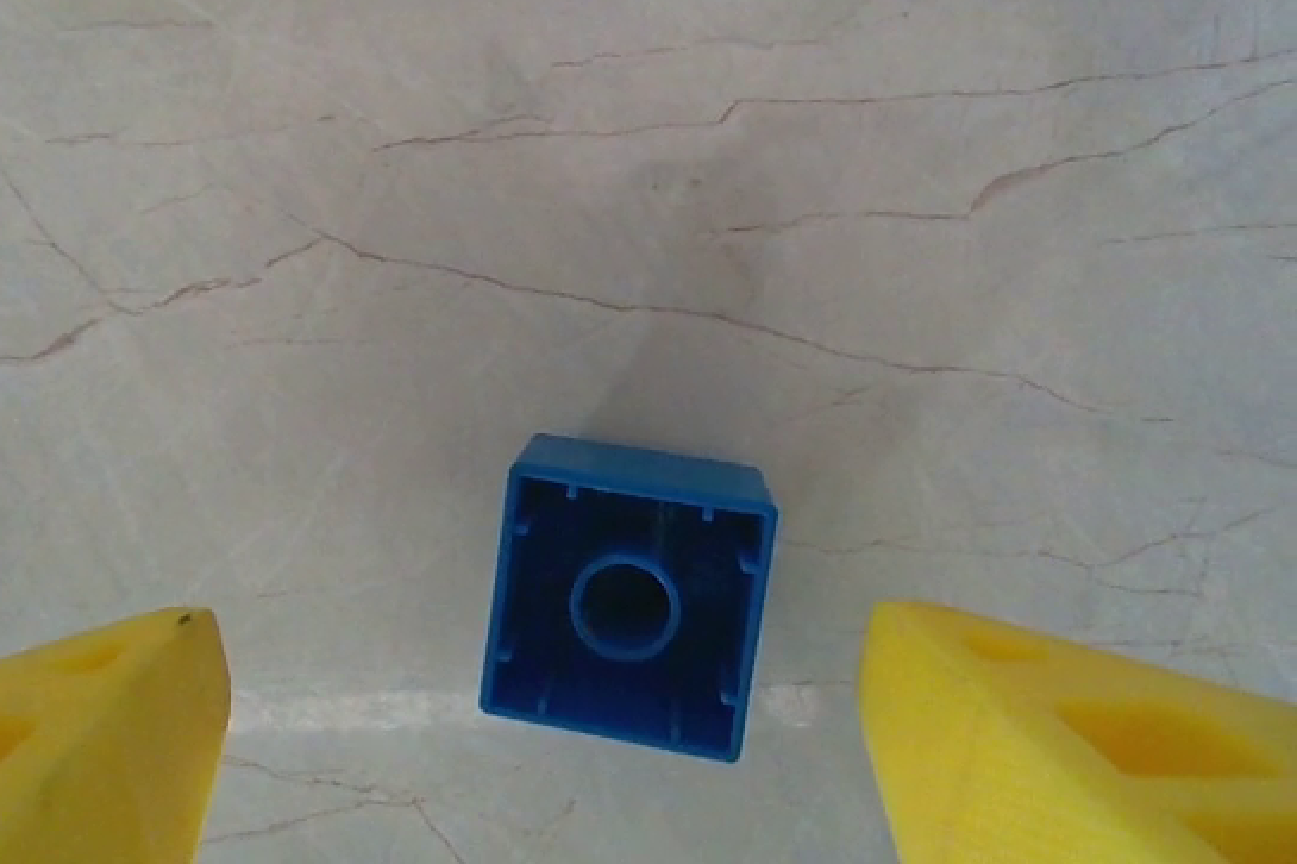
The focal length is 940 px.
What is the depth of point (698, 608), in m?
0.119
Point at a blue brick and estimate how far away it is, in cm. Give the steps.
Pixel: (634, 548)
Endpoints: (605, 737), (650, 450)
Span in the image = sqrt((650 - 605)**2 + (737 - 450)**2) = 291 px
Physical span ~ 3.5 cm
Distance = focal length * physical span / span in the image = 940 * 3.5 / 291 = 11.3 cm
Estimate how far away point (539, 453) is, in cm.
12.1
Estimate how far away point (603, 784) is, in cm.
13.6
